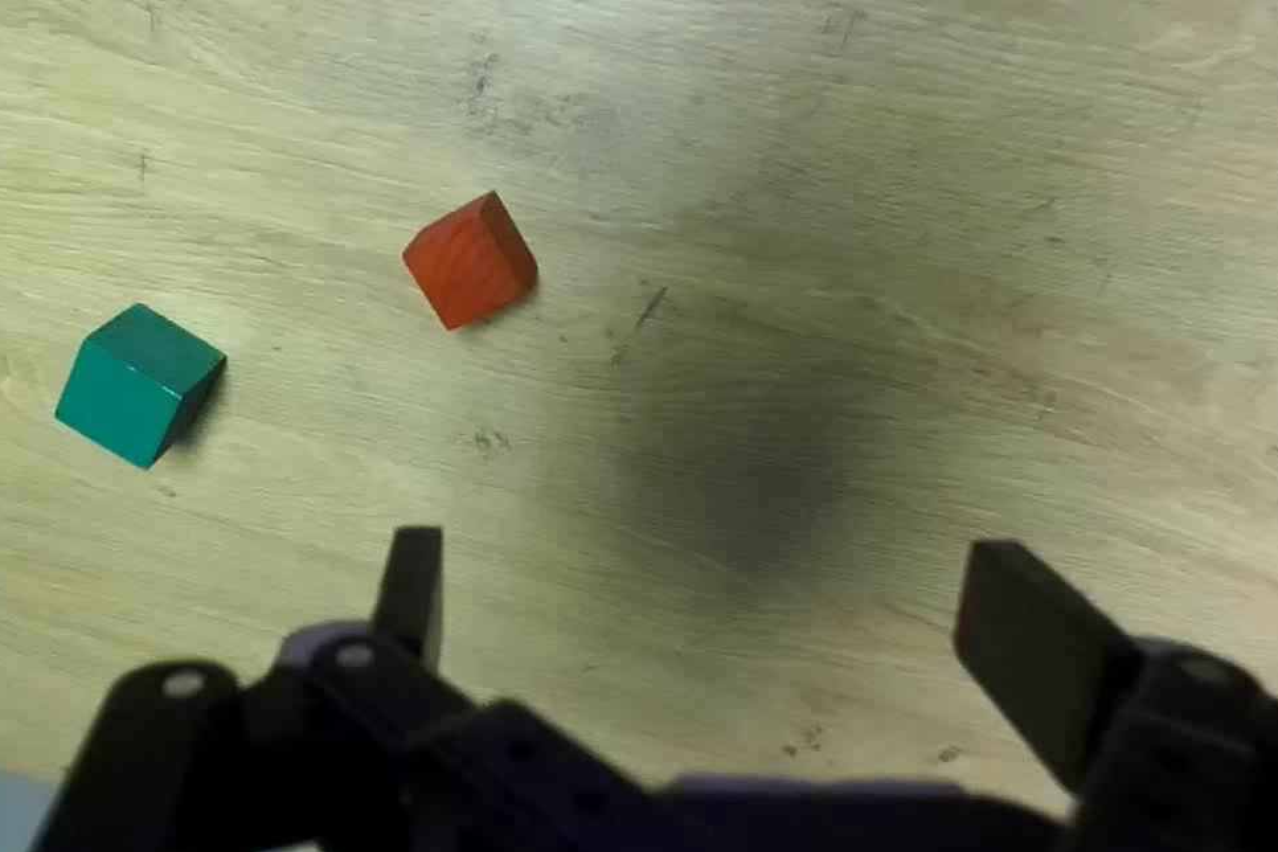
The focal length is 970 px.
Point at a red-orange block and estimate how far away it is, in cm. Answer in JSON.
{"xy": [467, 253], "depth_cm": 39.8}
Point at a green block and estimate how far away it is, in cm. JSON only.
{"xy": [143, 372], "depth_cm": 44.3}
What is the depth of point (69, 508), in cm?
54.9
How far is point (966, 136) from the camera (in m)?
0.379
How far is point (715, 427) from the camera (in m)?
0.458
